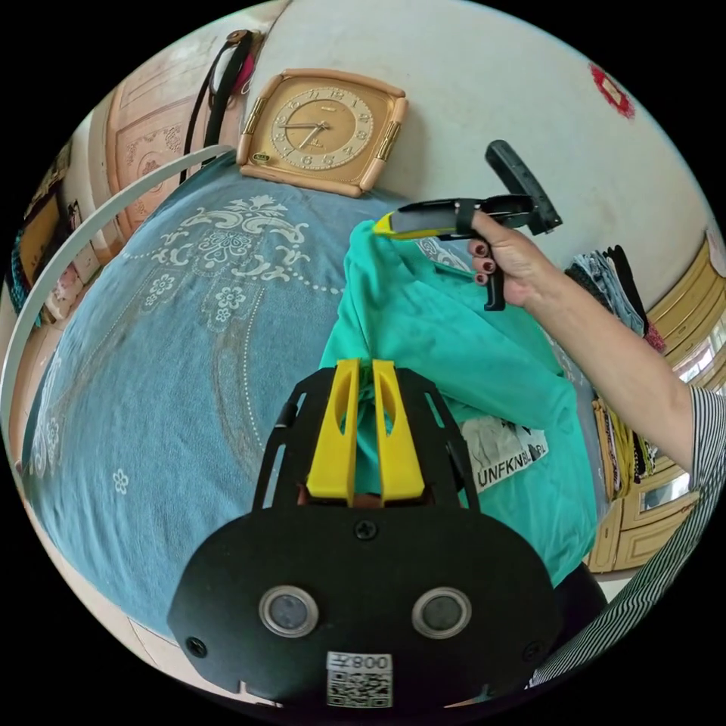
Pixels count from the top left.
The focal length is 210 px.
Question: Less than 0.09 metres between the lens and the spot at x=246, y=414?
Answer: No.

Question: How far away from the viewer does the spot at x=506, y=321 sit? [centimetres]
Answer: The depth is 43 centimetres.

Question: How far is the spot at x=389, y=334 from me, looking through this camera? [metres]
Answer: It's roughly 0.29 metres from the lens.

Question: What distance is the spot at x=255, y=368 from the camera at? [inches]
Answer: It's roughly 9 inches from the lens.

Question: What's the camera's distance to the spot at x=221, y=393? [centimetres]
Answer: 20 centimetres.

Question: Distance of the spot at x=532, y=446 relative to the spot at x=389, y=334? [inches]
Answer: Best guess: 13 inches.

